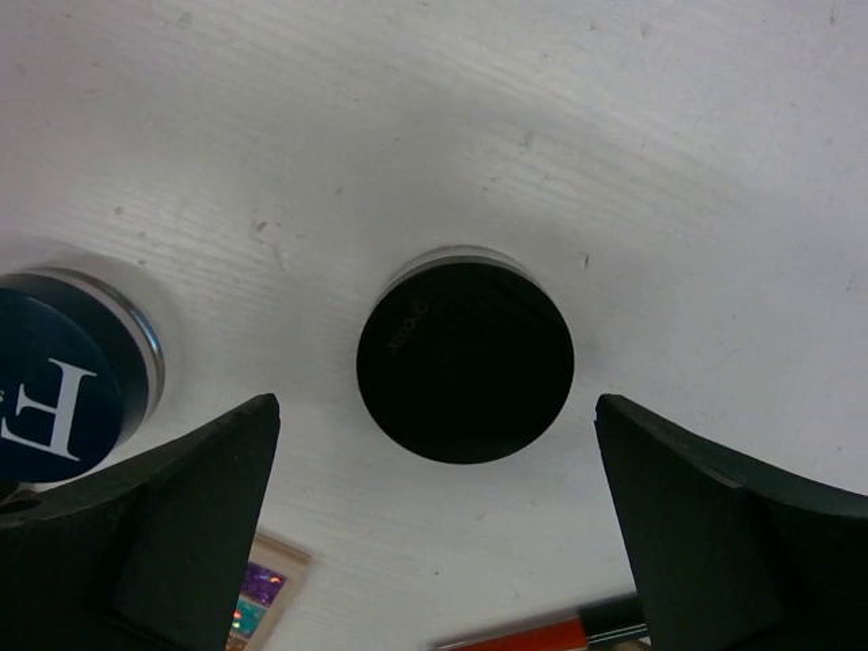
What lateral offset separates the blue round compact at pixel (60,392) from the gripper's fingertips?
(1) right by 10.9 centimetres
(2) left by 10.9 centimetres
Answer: (2)
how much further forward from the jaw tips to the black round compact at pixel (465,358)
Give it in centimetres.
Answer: 1.2 centimetres
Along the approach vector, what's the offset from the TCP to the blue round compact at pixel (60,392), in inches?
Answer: 0.3 inches
